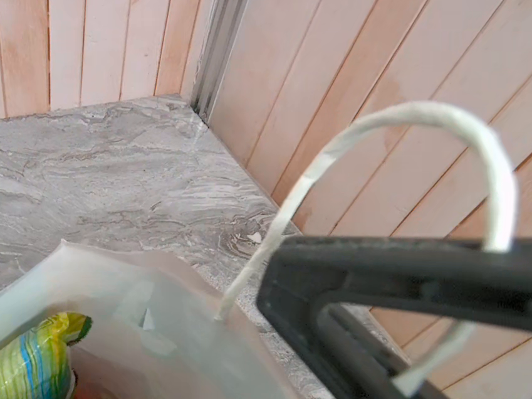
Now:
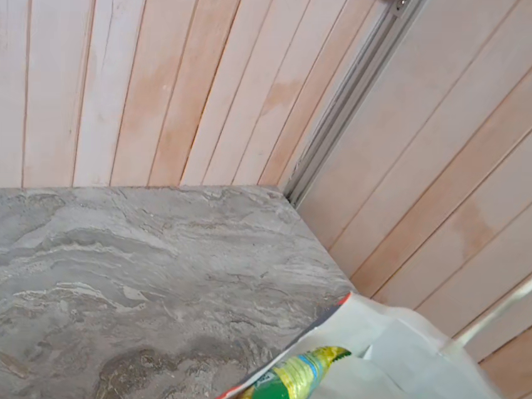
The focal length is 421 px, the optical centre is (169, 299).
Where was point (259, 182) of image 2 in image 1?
[155, 92]
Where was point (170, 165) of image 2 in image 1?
[28, 85]
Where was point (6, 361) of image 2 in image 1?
out of view
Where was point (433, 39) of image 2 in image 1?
out of view
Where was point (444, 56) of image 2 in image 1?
out of view
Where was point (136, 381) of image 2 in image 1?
out of view
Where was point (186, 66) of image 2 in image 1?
out of view
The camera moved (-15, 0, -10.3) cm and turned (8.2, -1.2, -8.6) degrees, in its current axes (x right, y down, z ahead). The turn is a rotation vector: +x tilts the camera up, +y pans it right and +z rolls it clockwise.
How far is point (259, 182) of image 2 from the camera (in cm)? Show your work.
In image 1: (155, 92)
Lens distortion: small, but non-square pixels can throw off triangulation
Depth ~ 86.8 cm
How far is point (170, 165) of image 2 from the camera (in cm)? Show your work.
In image 1: (28, 85)
Lens distortion: small, but non-square pixels can throw off triangulation
Depth ~ 73.7 cm
